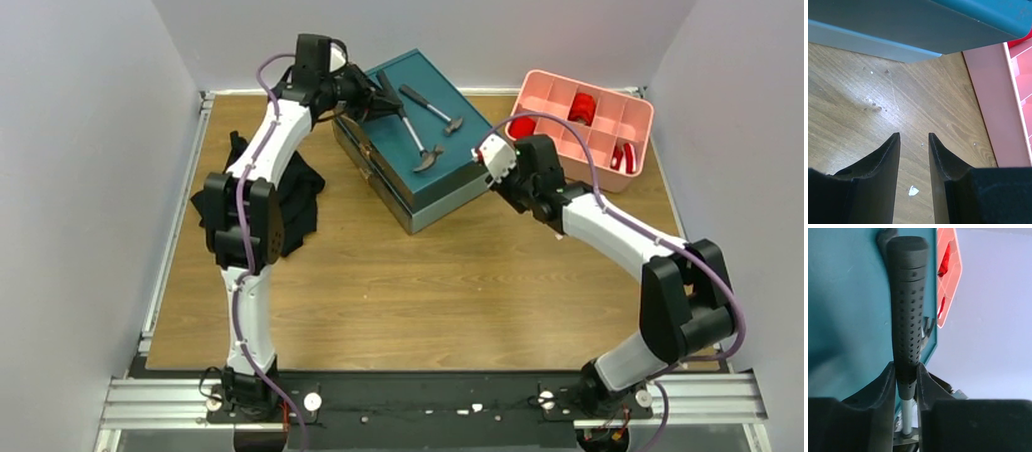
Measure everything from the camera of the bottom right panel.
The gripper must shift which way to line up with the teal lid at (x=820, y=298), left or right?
left

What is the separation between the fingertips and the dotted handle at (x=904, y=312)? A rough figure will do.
roughly 7 centimetres

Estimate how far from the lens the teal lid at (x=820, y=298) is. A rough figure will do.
roughly 11 centimetres

